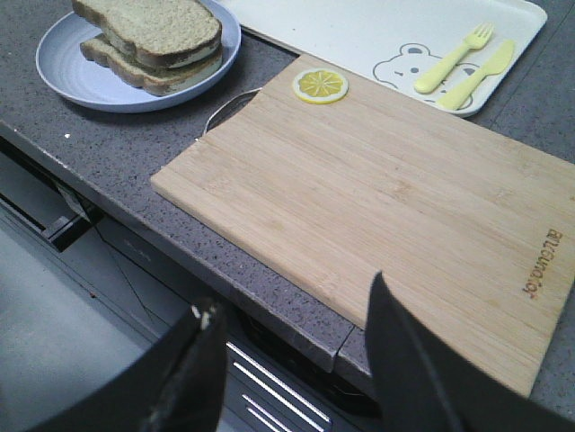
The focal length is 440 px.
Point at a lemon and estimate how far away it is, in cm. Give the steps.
Location: (316, 85)
Edge pixels: (292, 86), (348, 86)
Size in the image = 348 - 292 = 56 px
Physical size ≈ 5.8 cm
Depth = focal length * physical size / size in the image = 440 * 5.8 / 56 = 45.6 cm
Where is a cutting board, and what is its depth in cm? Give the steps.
Location: (370, 182)
Edge pixels: (203, 135), (569, 288)
Size in the image = sqrt((569 - 203)^2 + (288 - 135)^2) = 397 px
Physical size ≈ 32.6 cm
Depth = focal length * physical size / size in the image = 440 * 32.6 / 397 = 36.1 cm
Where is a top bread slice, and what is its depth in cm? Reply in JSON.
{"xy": [166, 33], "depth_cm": 46.0}
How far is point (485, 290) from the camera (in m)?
0.323
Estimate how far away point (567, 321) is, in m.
0.325
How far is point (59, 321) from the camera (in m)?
1.186
